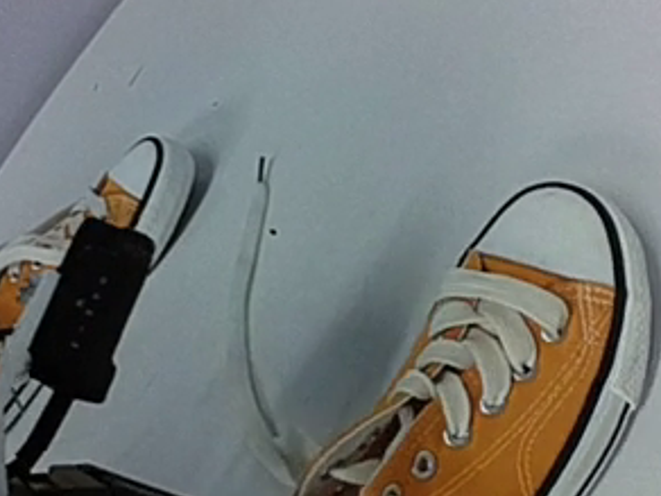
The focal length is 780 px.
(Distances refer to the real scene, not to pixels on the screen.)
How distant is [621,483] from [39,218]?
520mm

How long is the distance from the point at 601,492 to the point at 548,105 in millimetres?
207

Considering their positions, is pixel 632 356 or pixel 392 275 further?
pixel 392 275

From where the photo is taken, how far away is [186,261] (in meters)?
0.477

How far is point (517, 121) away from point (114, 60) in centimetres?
47.6

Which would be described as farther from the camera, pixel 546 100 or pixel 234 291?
pixel 234 291

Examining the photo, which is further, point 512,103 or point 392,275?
point 512,103

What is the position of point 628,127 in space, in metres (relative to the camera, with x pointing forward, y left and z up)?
(0.354, -0.142, 0.059)

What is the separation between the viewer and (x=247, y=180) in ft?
1.612

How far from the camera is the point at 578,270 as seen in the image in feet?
0.903

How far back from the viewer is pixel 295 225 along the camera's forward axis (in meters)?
0.440

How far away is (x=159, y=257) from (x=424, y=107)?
0.630ft

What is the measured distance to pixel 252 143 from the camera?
0.515 meters

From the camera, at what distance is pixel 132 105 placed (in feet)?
2.134

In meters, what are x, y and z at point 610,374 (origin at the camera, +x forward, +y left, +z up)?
(0.261, -0.099, -0.044)

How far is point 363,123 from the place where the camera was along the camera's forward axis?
463mm

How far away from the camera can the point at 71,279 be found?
21.8cm

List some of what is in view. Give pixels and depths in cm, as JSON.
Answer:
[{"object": "shoe", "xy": [492, 420], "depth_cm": 25.7}]
